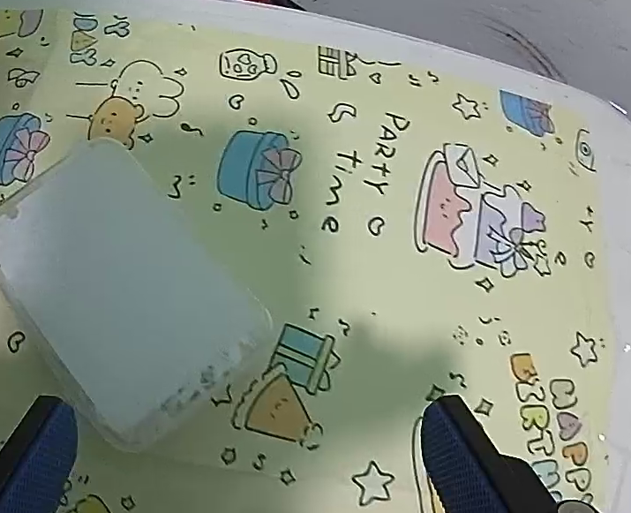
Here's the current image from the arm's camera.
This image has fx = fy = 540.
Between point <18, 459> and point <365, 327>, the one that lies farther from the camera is point <365, 327>.
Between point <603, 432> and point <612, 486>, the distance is 0.02 m.
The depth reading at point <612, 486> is 0.15 m.
